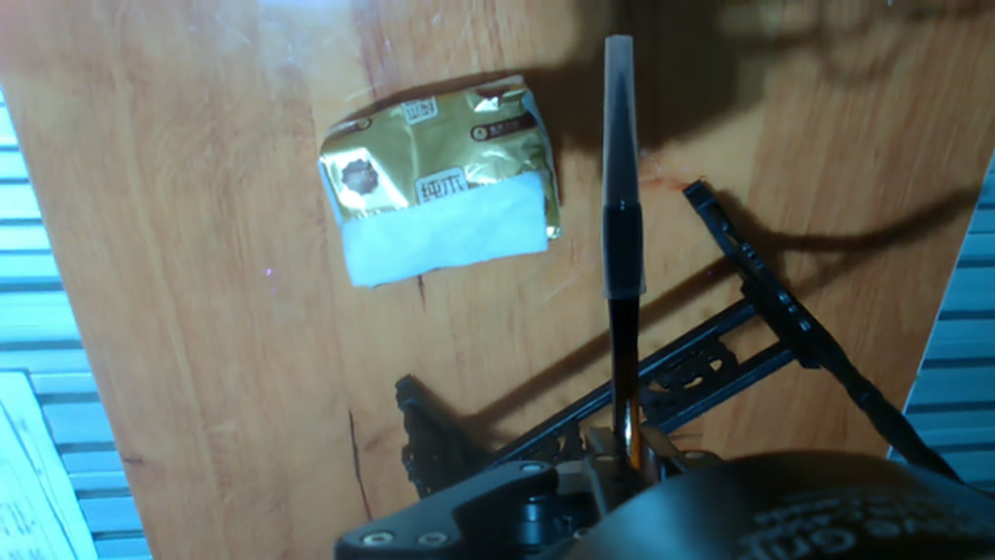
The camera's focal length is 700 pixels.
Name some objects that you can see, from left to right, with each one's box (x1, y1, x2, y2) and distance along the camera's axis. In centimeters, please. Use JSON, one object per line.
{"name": "gold tissue pack", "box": [319, 76, 561, 240], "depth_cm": 37.4}
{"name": "black metal bracket", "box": [396, 182, 931, 498], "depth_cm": 40.8}

